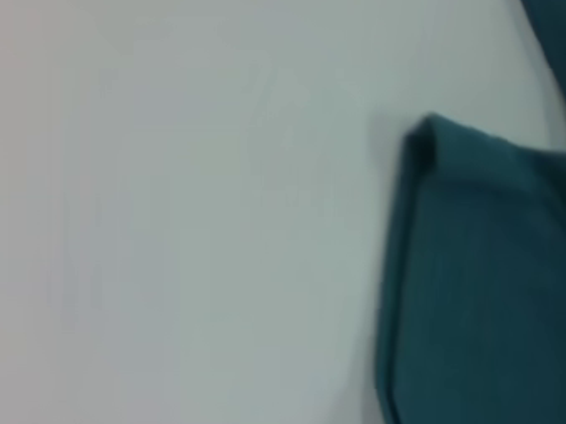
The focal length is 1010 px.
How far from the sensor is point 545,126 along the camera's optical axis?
0.961ft

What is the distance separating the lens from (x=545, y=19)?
1.039ft

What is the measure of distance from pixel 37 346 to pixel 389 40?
0.137 meters

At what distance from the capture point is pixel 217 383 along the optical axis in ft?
0.719

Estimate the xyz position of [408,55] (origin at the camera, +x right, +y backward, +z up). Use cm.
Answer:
(3.6, -29.1, 4.4)

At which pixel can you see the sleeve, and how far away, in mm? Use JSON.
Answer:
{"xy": [546, 373], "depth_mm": 241}

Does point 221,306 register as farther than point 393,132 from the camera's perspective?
No

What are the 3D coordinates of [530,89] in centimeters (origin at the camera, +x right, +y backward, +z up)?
(7.3, -29.9, 3.6)

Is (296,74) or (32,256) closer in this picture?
(32,256)

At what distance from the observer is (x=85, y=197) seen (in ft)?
0.769

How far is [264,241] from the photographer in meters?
0.242

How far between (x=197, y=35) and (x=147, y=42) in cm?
1.4

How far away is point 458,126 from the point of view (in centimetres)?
26.7

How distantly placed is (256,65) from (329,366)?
0.283 feet

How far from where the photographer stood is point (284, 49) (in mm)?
278

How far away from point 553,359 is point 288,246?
2.77 inches

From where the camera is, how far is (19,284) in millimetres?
218
